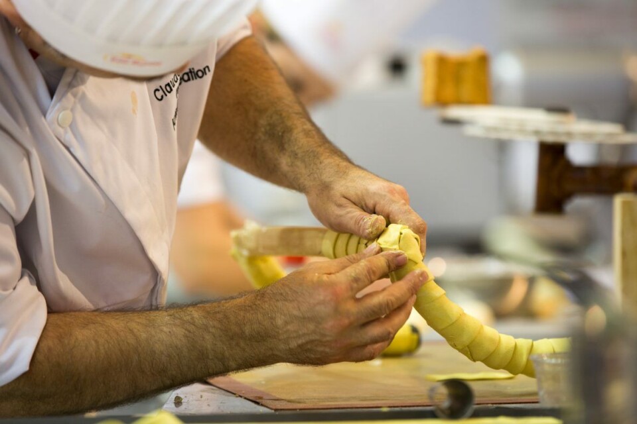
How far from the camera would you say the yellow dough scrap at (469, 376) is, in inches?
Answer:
Looks like 62.6 inches.
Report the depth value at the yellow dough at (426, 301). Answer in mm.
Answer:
Its depth is about 1467 millimeters.
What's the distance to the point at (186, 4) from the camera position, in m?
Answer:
Depth: 1.278 meters.
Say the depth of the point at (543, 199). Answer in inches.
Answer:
The camera is 83.2 inches from the point at (543, 199).
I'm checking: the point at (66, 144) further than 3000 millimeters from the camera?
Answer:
no
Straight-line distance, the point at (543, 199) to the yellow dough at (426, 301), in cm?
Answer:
About 69.6 centimeters, straight-line.
